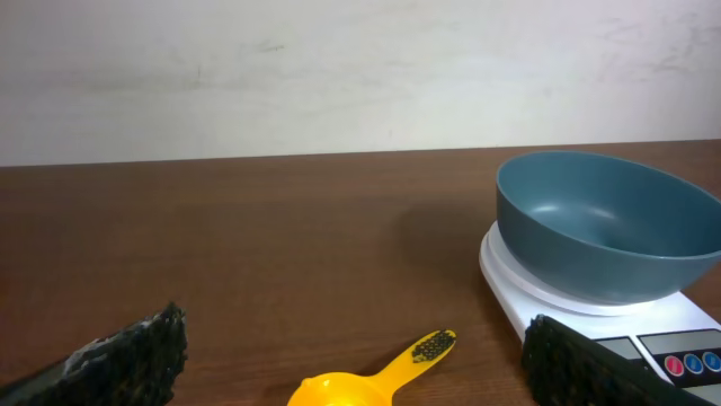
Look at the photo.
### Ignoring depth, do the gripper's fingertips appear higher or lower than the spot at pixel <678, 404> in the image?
Higher

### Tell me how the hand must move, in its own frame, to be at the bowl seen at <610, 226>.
9.5 inches to the right, 4.0 inches down, 9.3 inches forward

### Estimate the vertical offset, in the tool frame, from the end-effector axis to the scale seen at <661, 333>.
5.4 inches down

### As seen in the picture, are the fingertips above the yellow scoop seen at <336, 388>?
Yes

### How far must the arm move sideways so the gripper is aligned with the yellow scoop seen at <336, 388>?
0.6 inches to the left

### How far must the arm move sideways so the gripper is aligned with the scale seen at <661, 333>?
9.0 inches to the right

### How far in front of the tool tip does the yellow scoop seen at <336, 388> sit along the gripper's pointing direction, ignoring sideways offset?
Approx. 3.3 inches

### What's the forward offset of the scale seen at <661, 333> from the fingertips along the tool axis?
Approx. 5.2 inches

